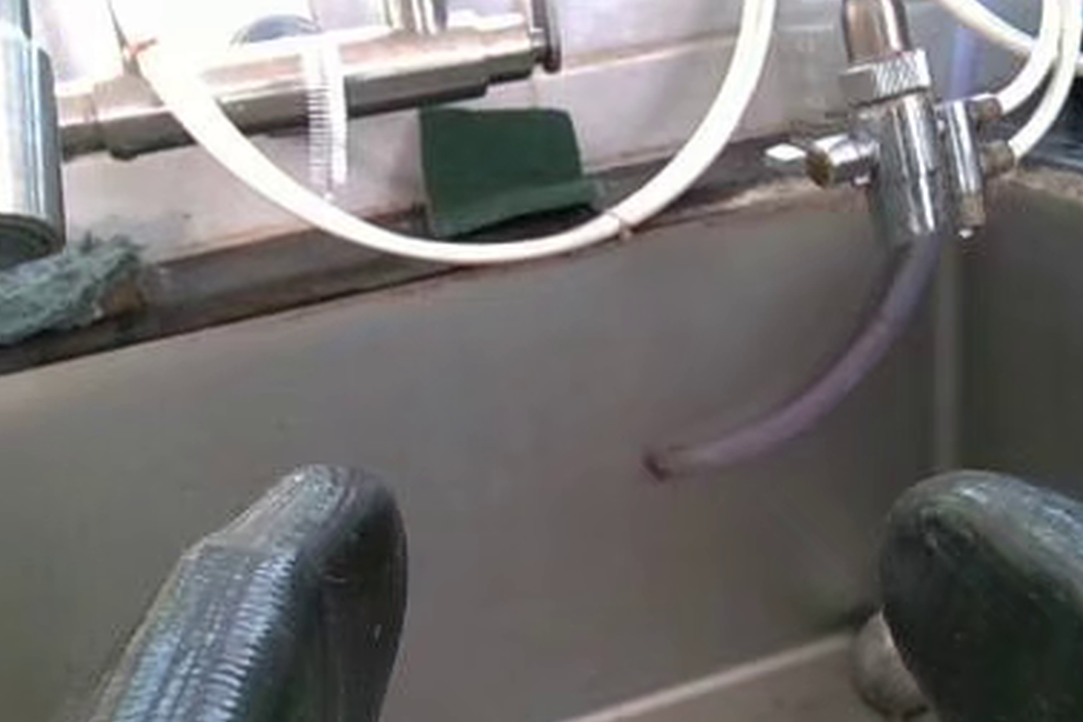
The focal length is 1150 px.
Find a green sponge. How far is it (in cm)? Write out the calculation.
Location: (497, 167)
Edges: (426, 174), (580, 162)
Apparent span = √((580 - 426)² + (174 - 162)²) = 154 px
Physical span ≈ 6.0 cm
Depth = focal length · physical span / apparent span = 1150 · 6.0 / 154 = 44.8 cm
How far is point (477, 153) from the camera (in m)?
0.450
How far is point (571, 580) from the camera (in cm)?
47.0
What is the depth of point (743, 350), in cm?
45.7
